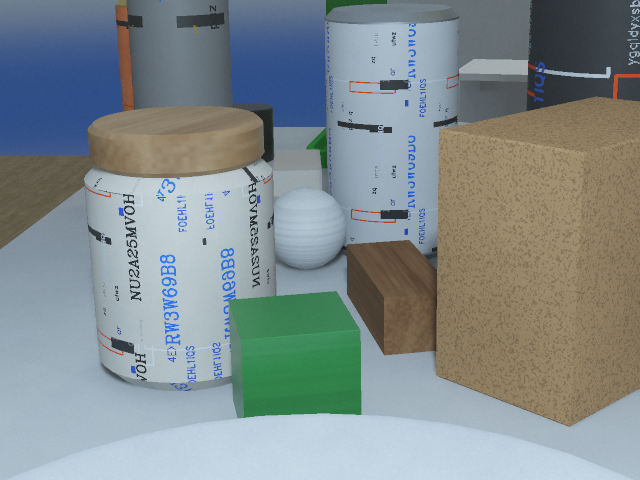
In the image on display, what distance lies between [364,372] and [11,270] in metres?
0.216

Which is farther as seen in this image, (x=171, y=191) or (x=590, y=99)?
(x=590, y=99)

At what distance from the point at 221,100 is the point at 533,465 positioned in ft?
1.053

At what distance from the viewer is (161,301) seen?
369 mm

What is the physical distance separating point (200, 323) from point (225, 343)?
13 mm

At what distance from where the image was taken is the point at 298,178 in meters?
0.655

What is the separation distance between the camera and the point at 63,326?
45.0cm

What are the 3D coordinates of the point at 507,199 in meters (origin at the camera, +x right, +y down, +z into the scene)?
(0.062, -0.013, 0.349)

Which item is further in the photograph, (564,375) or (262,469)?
(564,375)

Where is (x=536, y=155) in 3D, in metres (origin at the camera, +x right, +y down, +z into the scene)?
(0.069, -0.027, 0.337)

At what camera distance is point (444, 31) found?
0.497 metres

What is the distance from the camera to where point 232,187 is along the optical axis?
36.5cm

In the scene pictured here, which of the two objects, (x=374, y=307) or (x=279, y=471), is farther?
(x=374, y=307)

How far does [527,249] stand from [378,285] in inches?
3.38

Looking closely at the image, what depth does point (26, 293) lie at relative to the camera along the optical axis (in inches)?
19.36

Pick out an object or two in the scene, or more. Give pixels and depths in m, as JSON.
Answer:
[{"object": "block", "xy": [394, 294], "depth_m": 0.409}, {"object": "jar", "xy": [176, 239], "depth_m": 0.362}]

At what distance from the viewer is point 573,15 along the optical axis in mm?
512

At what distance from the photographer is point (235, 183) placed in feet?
1.204
